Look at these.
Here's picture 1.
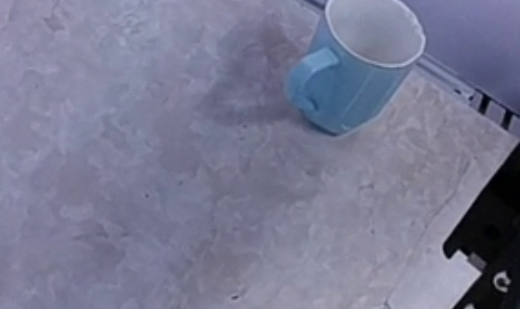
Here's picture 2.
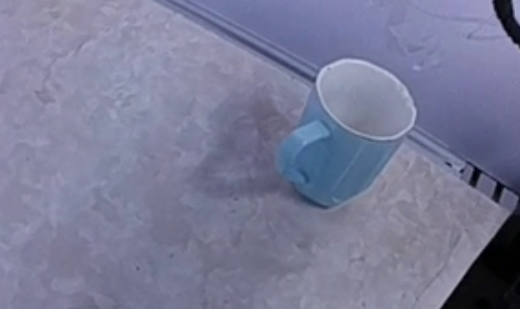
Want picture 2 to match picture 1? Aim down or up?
down
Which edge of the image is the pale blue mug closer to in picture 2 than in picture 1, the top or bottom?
bottom
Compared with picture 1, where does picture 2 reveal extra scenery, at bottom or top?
top
